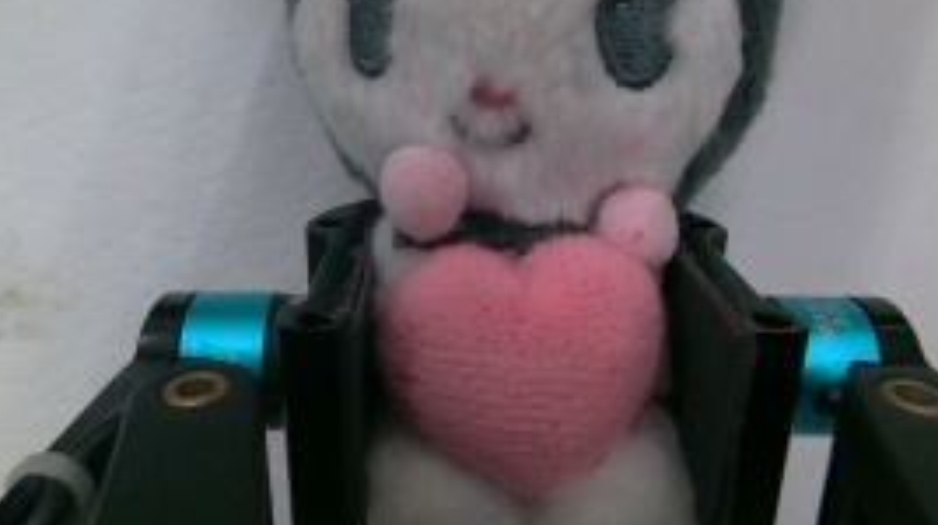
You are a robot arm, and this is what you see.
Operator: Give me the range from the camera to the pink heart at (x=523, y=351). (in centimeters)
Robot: It's roughly 6.7 cm from the lens.
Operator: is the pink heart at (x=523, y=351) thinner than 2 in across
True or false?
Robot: True
